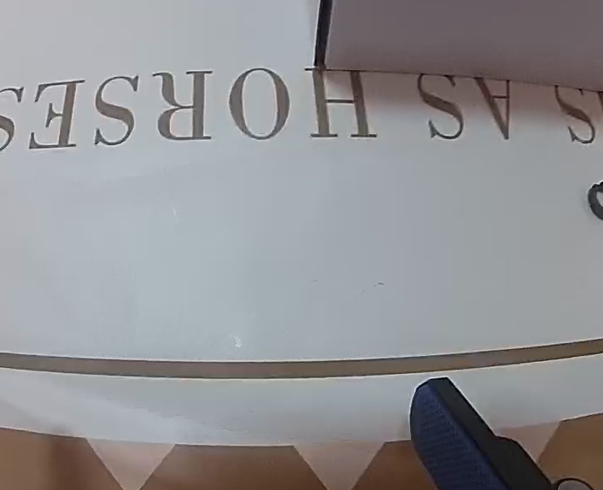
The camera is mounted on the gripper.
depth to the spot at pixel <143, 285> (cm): 15.5
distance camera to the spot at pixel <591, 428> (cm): 15.2
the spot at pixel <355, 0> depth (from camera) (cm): 14.5
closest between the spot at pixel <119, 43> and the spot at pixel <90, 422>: spot at pixel <90, 422>
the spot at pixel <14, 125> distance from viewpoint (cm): 16.8
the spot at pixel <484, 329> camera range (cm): 15.9
